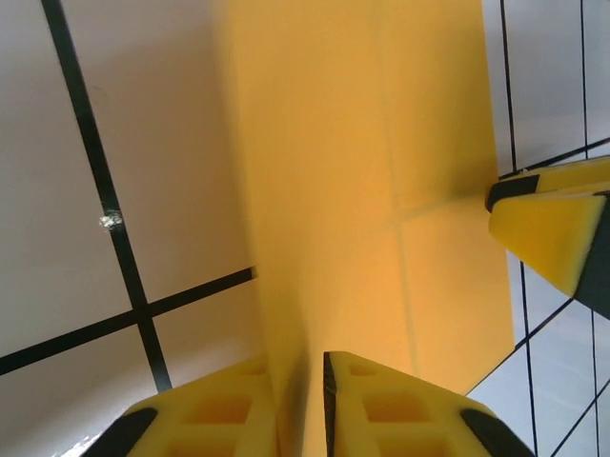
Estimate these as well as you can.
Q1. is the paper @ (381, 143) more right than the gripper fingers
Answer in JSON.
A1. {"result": true}

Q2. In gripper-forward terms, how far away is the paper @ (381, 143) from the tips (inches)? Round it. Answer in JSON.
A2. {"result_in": 3}

